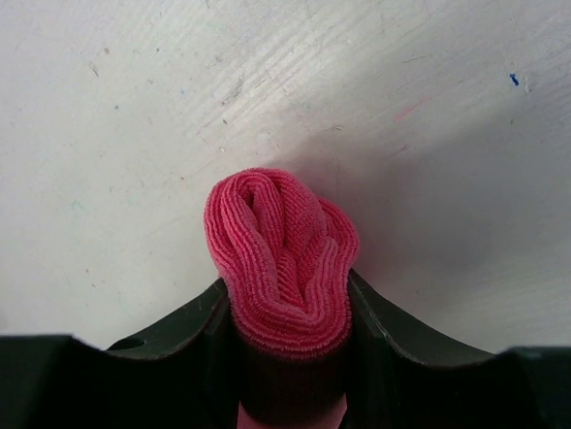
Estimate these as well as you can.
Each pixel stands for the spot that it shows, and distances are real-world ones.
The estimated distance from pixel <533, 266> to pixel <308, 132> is 10.2 cm.
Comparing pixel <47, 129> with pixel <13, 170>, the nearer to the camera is pixel <47, 129>.
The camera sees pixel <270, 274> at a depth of 11.7 cm.
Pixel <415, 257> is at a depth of 16.3 cm.
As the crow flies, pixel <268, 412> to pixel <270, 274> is 4.1 cm.
